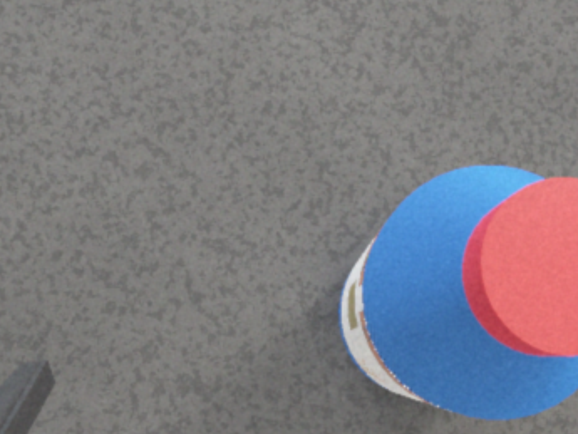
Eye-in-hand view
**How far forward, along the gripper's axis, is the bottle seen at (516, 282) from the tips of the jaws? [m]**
0.022

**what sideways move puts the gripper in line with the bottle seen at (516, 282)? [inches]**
right 0.8

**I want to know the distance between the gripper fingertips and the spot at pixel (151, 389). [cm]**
16.8

